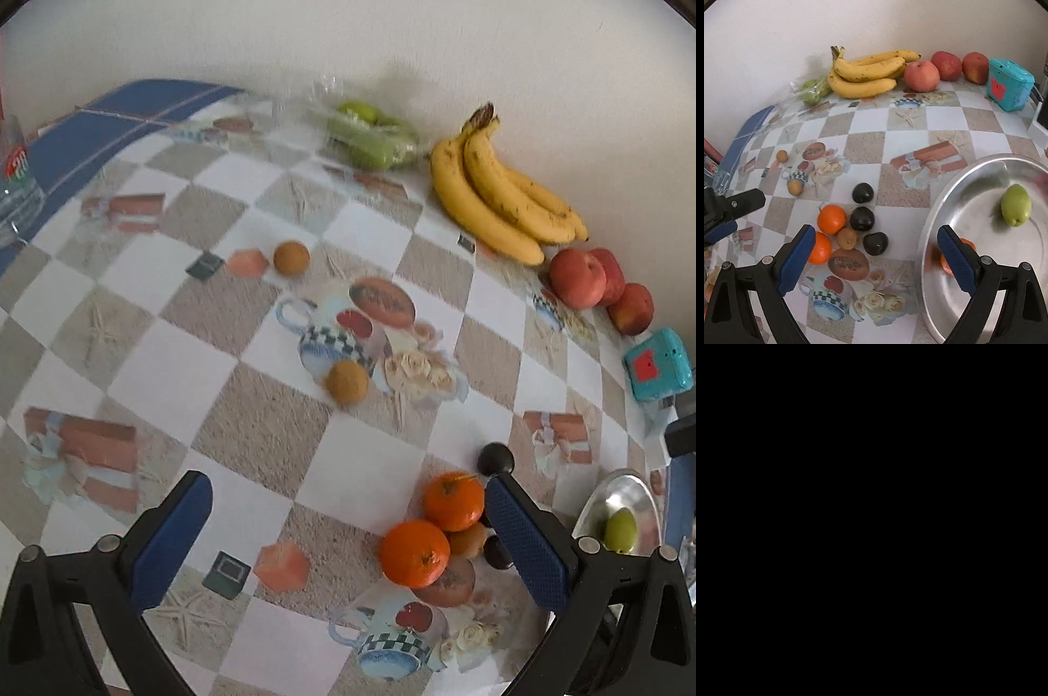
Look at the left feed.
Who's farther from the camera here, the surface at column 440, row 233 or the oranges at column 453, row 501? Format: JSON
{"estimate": "surface at column 440, row 233"}
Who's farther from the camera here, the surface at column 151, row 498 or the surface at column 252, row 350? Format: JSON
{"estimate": "surface at column 252, row 350"}
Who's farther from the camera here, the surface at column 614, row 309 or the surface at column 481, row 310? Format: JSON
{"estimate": "surface at column 614, row 309"}
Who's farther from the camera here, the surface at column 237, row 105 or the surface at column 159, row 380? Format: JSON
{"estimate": "surface at column 237, row 105"}
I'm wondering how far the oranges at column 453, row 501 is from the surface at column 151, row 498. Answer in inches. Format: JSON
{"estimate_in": 6.7}
